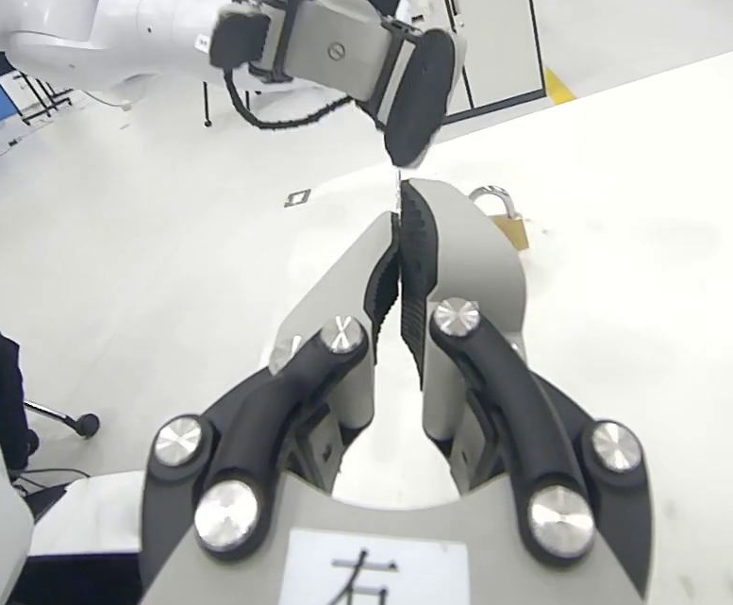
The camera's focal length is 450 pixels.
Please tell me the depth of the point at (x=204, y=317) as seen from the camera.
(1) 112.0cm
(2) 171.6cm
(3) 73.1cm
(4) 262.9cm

2

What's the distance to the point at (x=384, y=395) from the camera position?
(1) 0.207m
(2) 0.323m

2

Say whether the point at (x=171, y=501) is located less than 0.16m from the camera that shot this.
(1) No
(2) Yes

2

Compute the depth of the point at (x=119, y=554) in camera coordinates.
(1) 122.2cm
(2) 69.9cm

2

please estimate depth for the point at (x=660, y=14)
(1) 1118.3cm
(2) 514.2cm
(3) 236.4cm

3

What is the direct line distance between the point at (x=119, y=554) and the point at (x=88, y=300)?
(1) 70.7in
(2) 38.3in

1

